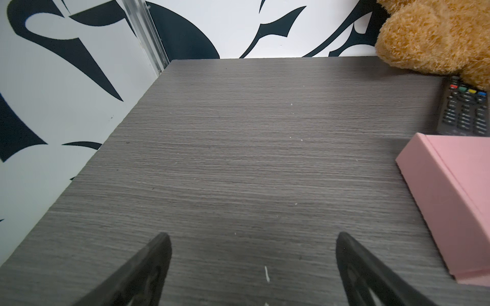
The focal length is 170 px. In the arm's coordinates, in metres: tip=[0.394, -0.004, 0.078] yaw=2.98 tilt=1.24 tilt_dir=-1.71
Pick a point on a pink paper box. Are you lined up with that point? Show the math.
Pink paper box: pixel (443, 164)
Where the gripper would land if lowered vertically: (255, 271)
Gap right in the picture ≈ 0.161 m
Gap up in the picture ≈ 0.059 m
Picture right, in the arm's axes = (cos(yaw), sin(yaw)) = (cos(2.98), sin(2.98)) = (-0.987, 0.161)
Picture up, in the arm's axes = (-sin(yaw), cos(yaw)) = (-0.161, -0.987)
Move = gap right × picture right + gap up × picture up = 0.161 × (-0.987, 0.161) + 0.059 × (-0.161, -0.987) = (-0.168, -0.032) m
Target = tip + move = (0.394, -0.004) + (-0.168, -0.032) = (0.226, -0.036) m
Distance to move = √((-0.168)² + (-0.032)²) = 0.171 m
Lined up (within 0.02 m)? 0.171 ≥ 0.02, so no
